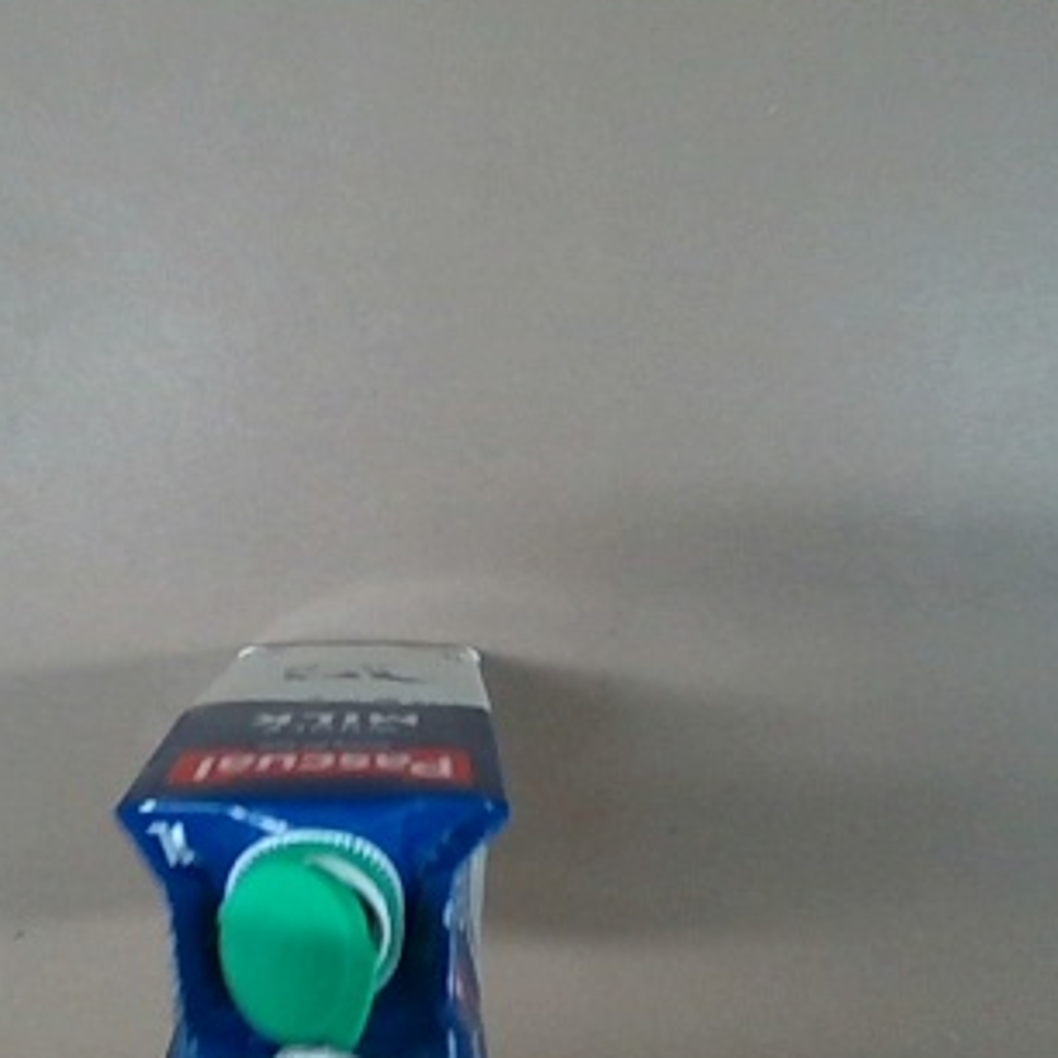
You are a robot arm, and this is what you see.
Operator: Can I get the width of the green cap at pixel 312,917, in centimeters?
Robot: 3.1
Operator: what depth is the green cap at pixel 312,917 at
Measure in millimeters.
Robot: 227
